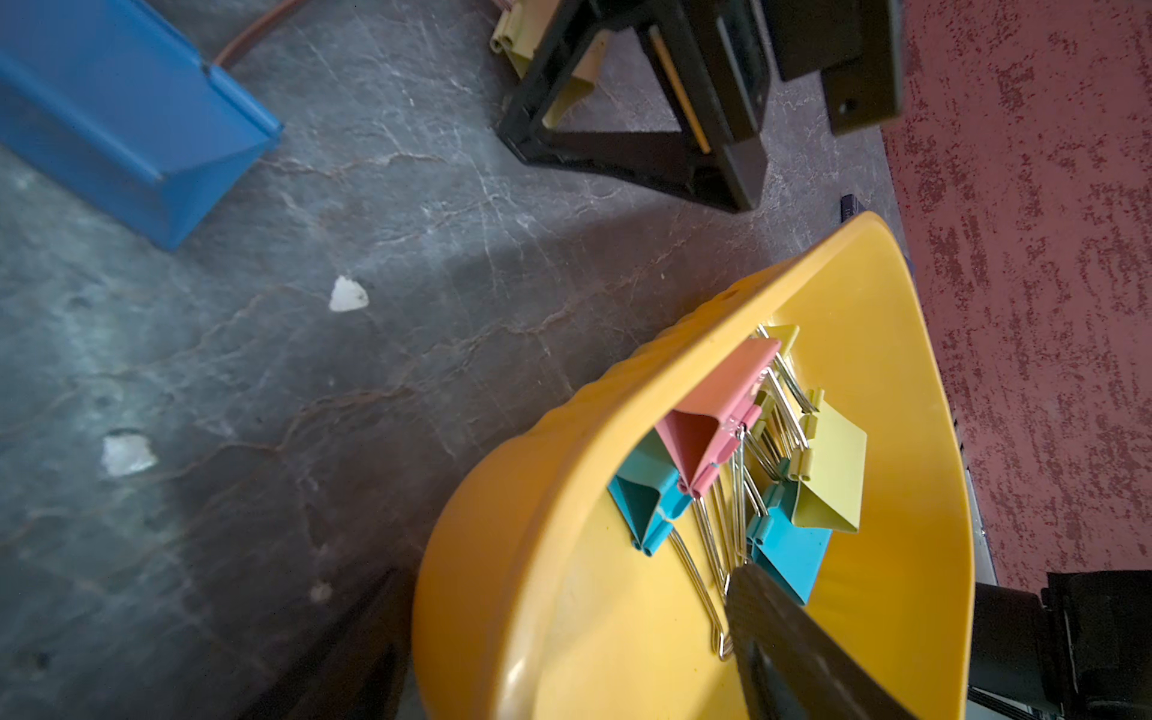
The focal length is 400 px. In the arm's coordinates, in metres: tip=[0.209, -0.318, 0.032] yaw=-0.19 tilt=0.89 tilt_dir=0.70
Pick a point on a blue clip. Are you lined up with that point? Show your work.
Blue clip: at (125, 125)
Where the gripper would land if lowered straight down: (512, 557)
Gap right in the picture ≈ -0.084 m
Gap up in the picture ≈ 0.078 m
Picture right, in the arm's axes = (cos(yaw), sin(yaw)) = (cos(-0.19), sin(-0.19)) = (0.982, -0.189)
Picture up, in the arm's axes = (-sin(yaw), cos(yaw)) = (0.189, 0.982)
Move = gap right × picture right + gap up × picture up = -0.084 × (0.982, -0.189) + 0.078 × (0.189, 0.982) = (-0.068, 0.092) m
Target = tip + move = (0.209, -0.318) + (-0.068, 0.092) = (0.141, -0.226) m
Distance to move = √((-0.068)² + 0.092²) = 0.114 m
Lined up (within 0.02 m)? 0.114 ≥ 0.02, so no
